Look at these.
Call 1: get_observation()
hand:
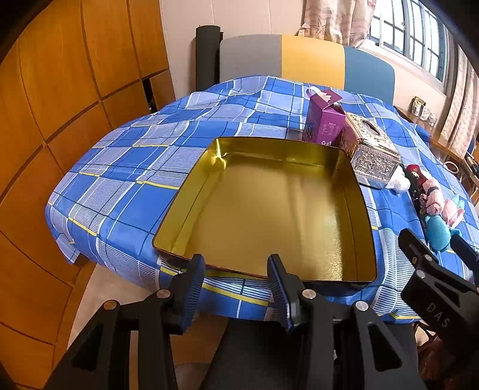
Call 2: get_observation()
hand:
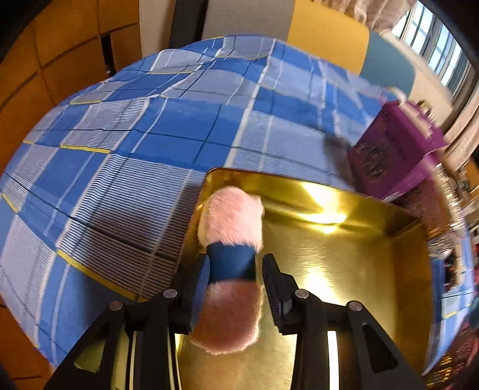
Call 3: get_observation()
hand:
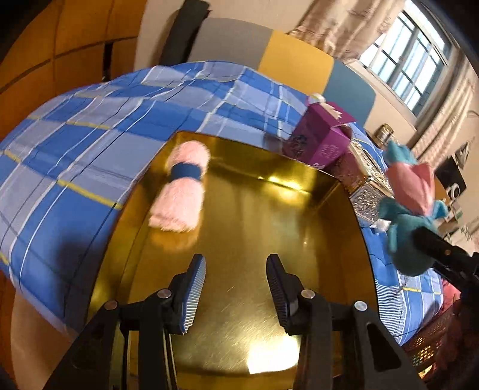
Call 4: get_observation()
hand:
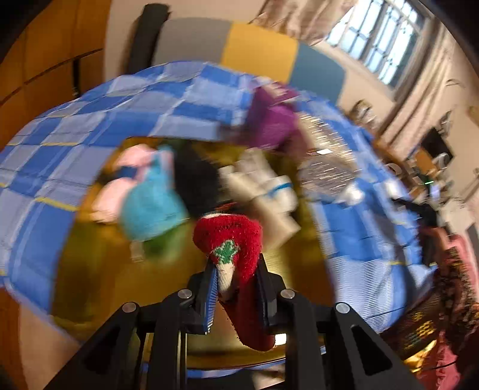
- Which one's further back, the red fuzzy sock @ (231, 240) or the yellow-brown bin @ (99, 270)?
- It's the yellow-brown bin.
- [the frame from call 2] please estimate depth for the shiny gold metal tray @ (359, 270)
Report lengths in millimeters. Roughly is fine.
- The camera is 167mm from the shiny gold metal tray @ (359, 270).
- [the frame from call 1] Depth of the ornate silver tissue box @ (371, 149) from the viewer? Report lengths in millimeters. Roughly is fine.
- About 261mm from the camera.
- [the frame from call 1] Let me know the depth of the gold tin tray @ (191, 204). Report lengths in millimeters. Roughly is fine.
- Depth: 308mm.
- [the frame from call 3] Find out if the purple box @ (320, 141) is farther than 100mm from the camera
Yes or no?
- yes
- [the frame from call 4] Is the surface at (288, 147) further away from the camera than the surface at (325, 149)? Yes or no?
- yes
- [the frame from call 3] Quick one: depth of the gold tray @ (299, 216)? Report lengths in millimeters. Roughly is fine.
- The depth is 268mm.
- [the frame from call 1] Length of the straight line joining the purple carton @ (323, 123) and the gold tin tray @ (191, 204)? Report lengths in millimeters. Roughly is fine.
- Close to 310mm.
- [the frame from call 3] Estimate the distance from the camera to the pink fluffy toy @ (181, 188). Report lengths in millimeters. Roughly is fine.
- I'd say 185mm.
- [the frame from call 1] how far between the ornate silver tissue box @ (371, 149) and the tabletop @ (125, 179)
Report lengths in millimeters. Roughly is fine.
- Around 547mm, point to point.
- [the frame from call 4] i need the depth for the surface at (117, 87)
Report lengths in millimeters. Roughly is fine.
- About 484mm.
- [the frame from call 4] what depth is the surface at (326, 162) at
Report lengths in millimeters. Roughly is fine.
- The camera is 253mm from the surface at (326, 162).
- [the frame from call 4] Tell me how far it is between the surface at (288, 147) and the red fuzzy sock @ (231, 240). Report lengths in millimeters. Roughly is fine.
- Roughly 251mm in a straight line.
